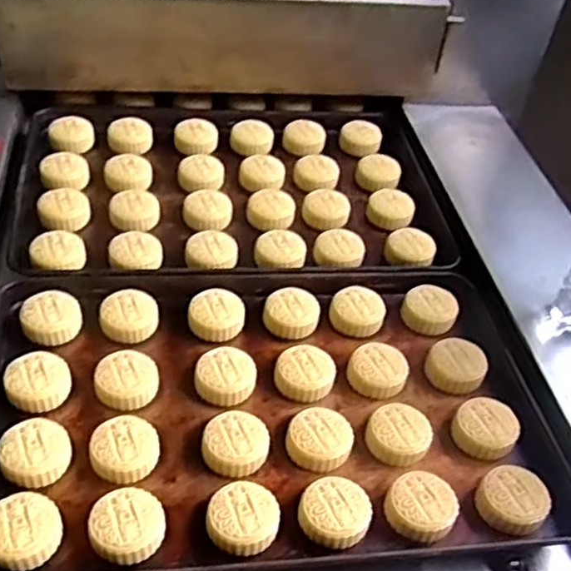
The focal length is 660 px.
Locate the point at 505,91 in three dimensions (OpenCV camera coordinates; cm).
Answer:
(37.5, -32.4, 121.3)

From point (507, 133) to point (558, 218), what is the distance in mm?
195

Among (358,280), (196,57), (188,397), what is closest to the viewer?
(188,397)

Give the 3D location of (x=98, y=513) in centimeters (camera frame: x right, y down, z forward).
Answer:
(-16.8, 20.5, 56.4)

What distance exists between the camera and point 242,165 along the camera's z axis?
40.49 inches

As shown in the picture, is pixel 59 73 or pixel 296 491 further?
pixel 59 73

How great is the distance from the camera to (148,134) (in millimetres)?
1067

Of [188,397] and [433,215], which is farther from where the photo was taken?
[433,215]

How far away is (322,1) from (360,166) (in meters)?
0.245

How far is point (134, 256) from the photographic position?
84.9cm

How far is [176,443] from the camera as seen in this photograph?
2.210 ft

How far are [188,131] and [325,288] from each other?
15.51 inches

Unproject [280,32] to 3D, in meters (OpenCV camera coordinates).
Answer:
(-0.010, -0.383, 1.096)

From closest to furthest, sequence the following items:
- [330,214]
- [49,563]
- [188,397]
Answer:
[49,563] < [188,397] < [330,214]

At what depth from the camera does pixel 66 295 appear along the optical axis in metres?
0.775

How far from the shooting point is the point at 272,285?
0.843 meters

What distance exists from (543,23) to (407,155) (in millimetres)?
302

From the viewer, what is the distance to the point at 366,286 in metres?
0.847

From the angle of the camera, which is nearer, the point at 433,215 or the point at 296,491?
the point at 296,491

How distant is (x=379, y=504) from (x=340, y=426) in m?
0.089

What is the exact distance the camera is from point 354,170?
42.24 inches

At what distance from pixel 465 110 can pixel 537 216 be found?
253mm

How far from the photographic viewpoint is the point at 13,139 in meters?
1.022
